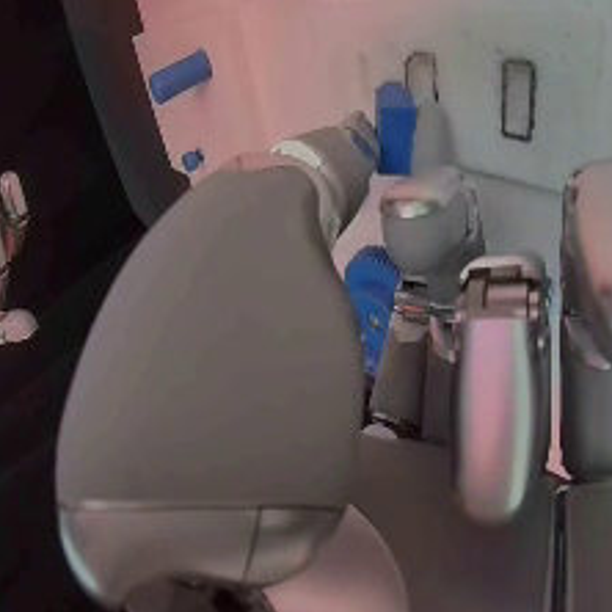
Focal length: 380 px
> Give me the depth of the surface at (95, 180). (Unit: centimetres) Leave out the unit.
91.3
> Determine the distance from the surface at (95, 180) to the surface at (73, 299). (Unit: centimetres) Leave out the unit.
26.0
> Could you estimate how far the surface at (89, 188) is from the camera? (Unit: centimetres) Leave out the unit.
91.0
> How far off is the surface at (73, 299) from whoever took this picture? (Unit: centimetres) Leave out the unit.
93.5
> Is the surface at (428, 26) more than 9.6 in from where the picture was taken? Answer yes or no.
No
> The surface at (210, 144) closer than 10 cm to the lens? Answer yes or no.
No
